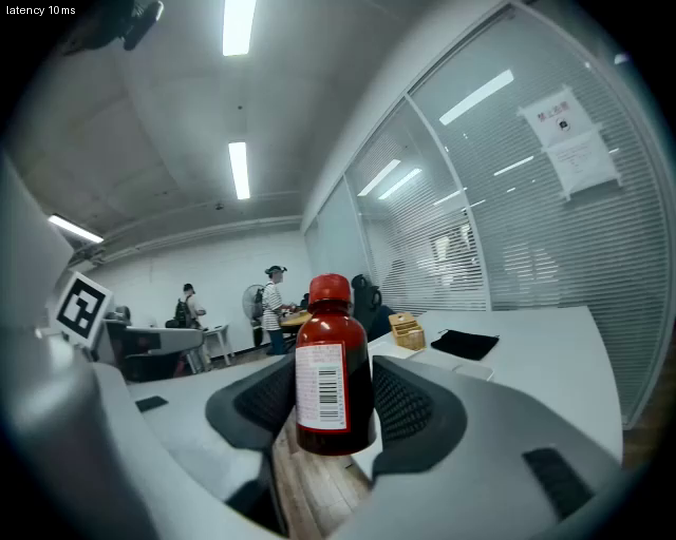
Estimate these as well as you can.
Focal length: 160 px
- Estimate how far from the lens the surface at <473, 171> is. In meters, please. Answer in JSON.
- {"answer_m": 0.638}
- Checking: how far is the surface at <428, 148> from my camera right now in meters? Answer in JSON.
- {"answer_m": 0.821}
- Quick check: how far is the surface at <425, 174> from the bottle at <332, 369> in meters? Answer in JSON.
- {"answer_m": 1.263}
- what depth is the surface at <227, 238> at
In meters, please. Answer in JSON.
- {"answer_m": 2.919}
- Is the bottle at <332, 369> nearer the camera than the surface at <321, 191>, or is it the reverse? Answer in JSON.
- {"answer": "bottle at <332, 369>"}
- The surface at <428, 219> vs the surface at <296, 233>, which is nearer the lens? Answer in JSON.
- {"answer": "surface at <428, 219>"}
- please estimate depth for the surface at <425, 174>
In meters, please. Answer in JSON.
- {"answer_m": 0.911}
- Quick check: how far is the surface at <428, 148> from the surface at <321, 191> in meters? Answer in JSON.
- {"answer_m": 1.744}
